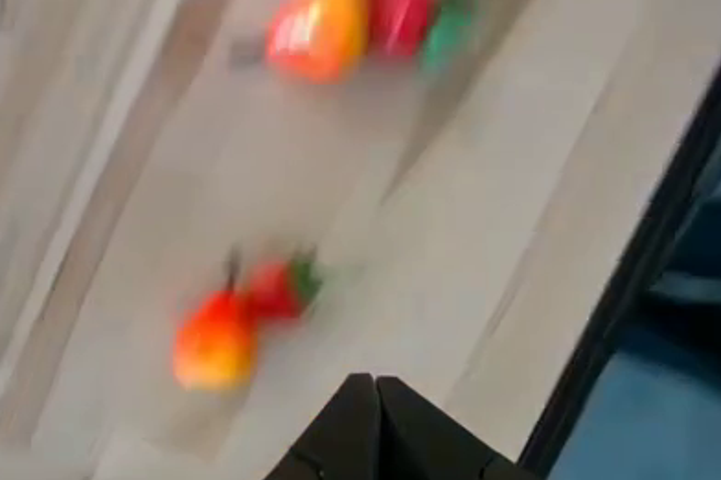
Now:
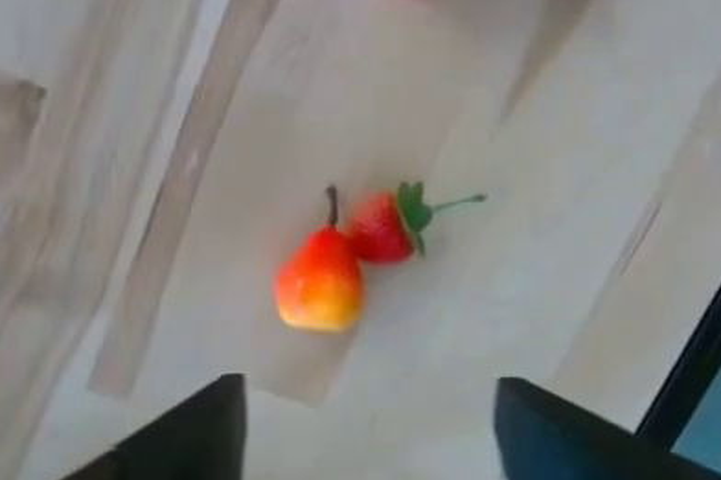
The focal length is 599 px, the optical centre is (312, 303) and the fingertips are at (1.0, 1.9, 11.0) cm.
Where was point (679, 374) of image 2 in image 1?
[547, 418]
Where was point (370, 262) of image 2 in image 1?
[263, 324]
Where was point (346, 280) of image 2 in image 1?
[240, 340]
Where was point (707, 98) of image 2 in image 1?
[557, 187]
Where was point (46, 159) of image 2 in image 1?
out of view
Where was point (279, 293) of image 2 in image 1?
[177, 350]
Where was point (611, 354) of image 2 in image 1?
[486, 403]
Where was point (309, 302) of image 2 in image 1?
[204, 361]
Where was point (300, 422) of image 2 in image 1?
[193, 476]
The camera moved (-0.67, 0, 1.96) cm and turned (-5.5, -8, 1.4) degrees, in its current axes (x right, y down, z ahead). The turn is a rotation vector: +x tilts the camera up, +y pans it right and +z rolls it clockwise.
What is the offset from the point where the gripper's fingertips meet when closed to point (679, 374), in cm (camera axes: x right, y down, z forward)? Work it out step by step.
Match in image 1: (547, 418)
Lens distortion: small, but the shift is too small to rely on once the turn is undone
Estimated depth ≈ 26.2 cm
Right of the camera = (x - centre x) · depth / focal length = (679 - 312) · 26.2 / 599 = 16.1 cm
Down from the camera = (y - centre y) · depth / focal length = (374 - 303) · 26.2 / 599 = 3.1 cm
Offset = (right, down, depth) - fingertips = (16.1, 3.1, 26.2) - (1.0, 1.9, 11.0) = (15.1, 1.2, 15.2) cm
Would closing now pinch that exact spot? no
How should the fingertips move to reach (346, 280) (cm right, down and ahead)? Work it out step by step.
Match in image 1: (240, 340)
Lens distortion: small
Without the rotation = (240, 340) rotated by (5.5, 8, -1.4) degrees = (324, 283)
Parallax in x = 324 - 346 = -22 px
Pixels from centre = 324 - 312 = 12 px
Depth = (focal length · move right - pixels from centre · move ahead) / parallax = (599 · (-0.67) - 12 · 1.96) / (-22) = (-401.33 - 23.52) / (-22) = -424.85 / (-22) = 19.3 cm
Right of the camera = (x - centre x) · depth / focal length = (346 - 312) · 19.3 / 599 = 1.1 cm
Down from the camera = (y - centre y) · depth / focal length = (280 - 303) · 19.3 / 599 = -0.7 cm
Offset = (right, down, depth) - fingertips = (1.1, -0.7, 19.3) - (1.0, 1.9, 11.0) = (0.1, -2.6, 8.3) cm
Would closing now pinch that exact spot? no
